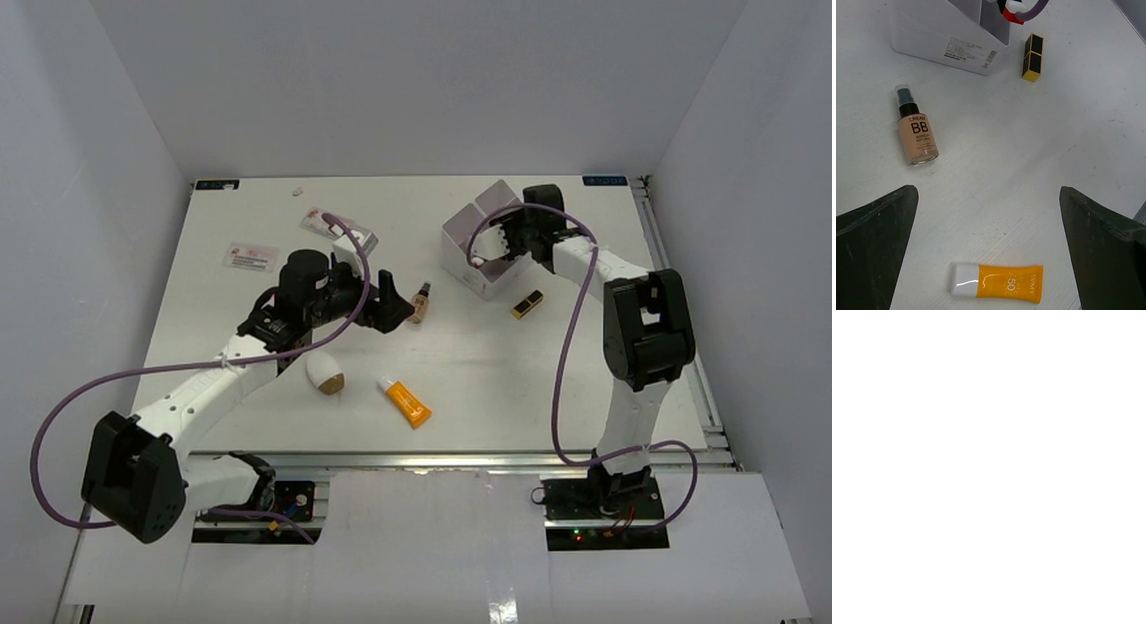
> How far away is the smooth orange tube at [998, 284] from the hand's fingertips? A rough figure will do.
about 0.20 metres
> For alignment with the beige BB bottle at [916, 133], what lateral step should the arm take? A rough figure will do.
0.09 metres to the left
